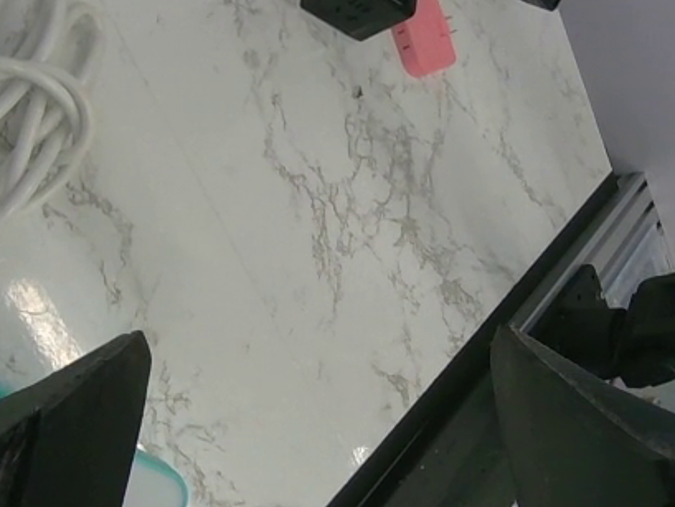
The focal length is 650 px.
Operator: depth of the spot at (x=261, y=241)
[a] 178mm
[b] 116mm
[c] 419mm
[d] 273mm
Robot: c
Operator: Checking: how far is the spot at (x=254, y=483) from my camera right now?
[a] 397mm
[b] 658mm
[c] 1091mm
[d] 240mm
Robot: a
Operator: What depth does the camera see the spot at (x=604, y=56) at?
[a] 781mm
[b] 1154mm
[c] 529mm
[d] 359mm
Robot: a
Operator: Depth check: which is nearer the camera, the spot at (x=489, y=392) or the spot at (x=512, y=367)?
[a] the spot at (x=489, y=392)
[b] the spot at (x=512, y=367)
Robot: b
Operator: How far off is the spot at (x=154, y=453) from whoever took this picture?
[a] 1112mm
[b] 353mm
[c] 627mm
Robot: b
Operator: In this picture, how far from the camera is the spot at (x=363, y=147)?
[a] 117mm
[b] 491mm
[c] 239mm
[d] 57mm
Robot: b
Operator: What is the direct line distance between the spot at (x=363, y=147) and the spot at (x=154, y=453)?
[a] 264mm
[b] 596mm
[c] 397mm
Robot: a
